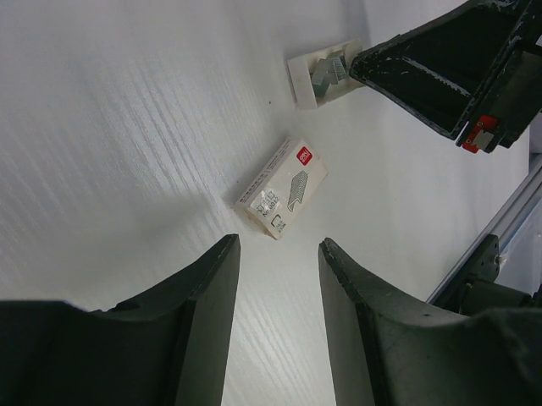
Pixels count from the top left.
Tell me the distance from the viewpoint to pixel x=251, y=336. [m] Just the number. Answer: 0.209
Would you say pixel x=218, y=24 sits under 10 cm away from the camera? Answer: no
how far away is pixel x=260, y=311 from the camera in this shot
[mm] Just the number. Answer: 210
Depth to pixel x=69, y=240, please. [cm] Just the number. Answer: 13.8
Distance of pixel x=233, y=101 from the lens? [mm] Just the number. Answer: 174
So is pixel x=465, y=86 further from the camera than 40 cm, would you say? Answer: no
